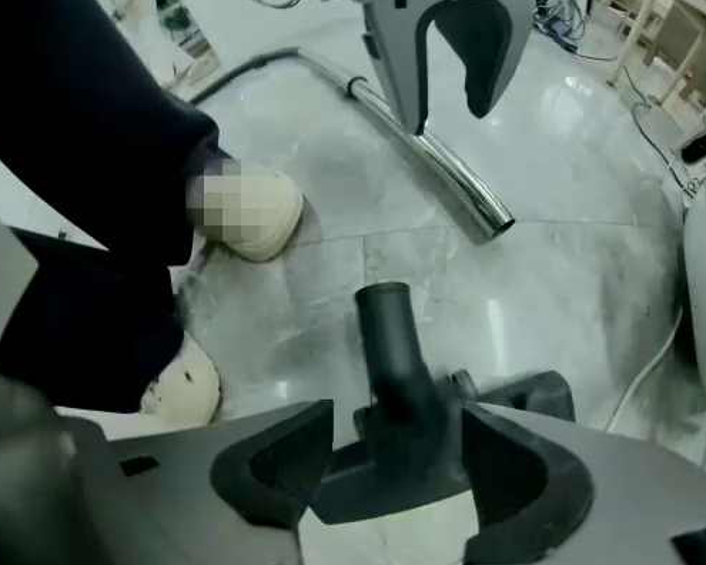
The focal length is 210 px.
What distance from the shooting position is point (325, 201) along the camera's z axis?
0.273 m

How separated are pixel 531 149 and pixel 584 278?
0.204 meters

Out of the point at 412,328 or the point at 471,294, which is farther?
the point at 471,294

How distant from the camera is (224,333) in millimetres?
259

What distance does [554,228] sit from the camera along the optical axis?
181 millimetres

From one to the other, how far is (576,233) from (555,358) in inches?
6.11

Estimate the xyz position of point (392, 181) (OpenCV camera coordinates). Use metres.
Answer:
(0.047, -0.127, 0.255)

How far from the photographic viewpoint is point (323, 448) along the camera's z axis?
0.252ft

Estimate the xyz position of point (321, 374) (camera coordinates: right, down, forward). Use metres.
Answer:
(-0.033, 0.092, 0.208)

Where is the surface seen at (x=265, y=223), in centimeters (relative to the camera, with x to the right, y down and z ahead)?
(-9.9, -6.7, 24.1)

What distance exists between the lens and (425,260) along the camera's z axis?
21.3 cm

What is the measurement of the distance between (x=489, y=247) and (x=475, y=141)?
0.567 feet

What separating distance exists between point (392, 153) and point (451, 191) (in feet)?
0.337

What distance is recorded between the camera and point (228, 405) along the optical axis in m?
0.229

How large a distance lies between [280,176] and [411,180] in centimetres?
16.6

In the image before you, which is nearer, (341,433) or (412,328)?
(412,328)

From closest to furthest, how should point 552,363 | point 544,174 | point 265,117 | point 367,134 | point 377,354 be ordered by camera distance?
point 377,354 < point 552,363 < point 544,174 < point 367,134 < point 265,117

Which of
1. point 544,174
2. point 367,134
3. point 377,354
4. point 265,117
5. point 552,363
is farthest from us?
point 265,117

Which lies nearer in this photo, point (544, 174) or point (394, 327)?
point (394, 327)

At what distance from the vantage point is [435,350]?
184 millimetres

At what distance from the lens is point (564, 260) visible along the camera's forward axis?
16.8cm

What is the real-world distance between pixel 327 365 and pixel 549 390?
196mm

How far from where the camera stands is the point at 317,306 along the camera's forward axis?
0.232 meters
